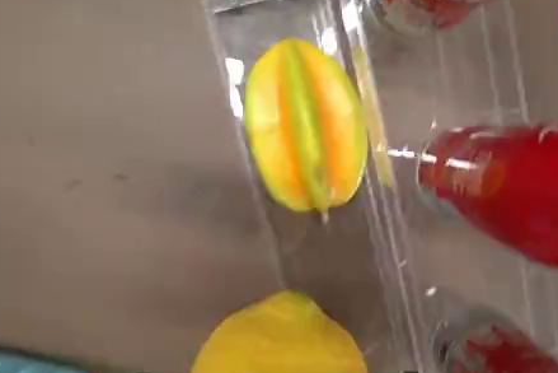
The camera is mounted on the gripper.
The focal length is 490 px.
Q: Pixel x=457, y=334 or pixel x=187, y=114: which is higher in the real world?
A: pixel x=457, y=334
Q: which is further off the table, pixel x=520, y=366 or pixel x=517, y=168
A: pixel x=517, y=168
